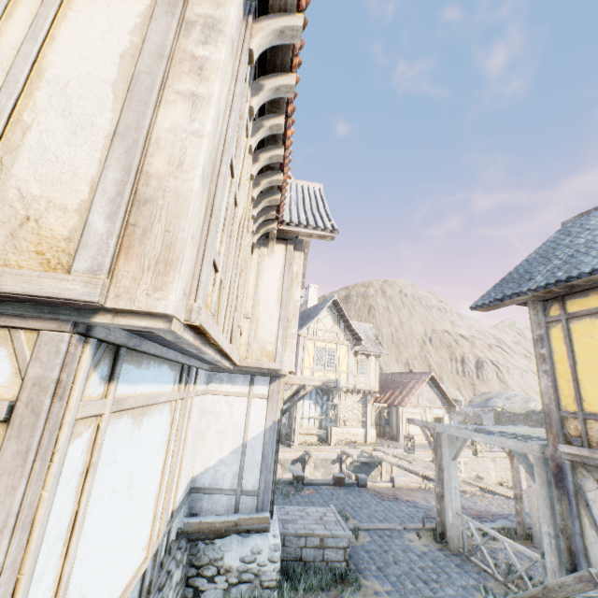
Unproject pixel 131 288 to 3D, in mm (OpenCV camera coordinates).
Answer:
(-875, -56, 1561)

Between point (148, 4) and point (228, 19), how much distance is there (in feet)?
1.83

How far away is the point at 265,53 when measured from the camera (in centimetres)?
313

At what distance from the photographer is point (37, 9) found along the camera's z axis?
197 centimetres

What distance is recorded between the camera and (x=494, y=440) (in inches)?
273

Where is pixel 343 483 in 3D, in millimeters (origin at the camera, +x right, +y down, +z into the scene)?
(1801, 7488, 12133)

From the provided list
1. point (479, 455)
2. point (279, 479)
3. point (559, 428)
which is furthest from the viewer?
point (279, 479)

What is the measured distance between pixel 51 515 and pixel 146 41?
9.58ft

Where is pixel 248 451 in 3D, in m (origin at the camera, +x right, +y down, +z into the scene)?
(-1.03, 3.09, 6.05)

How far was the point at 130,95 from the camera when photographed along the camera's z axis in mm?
1837

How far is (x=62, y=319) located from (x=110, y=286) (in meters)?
0.33

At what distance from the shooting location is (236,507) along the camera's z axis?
5.73 metres

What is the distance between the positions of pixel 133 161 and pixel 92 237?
0.51m

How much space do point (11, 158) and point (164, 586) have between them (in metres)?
5.21

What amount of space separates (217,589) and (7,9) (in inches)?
302

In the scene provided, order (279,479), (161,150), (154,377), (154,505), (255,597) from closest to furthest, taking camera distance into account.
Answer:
(161,150), (154,377), (154,505), (255,597), (279,479)

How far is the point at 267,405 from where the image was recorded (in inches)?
248

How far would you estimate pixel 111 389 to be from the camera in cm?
208

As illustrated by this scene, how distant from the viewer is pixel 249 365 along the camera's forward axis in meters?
5.89

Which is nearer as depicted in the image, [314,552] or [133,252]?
[133,252]

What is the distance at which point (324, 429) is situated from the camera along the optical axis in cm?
2127

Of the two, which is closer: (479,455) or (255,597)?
(255,597)

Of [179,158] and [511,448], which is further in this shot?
[511,448]
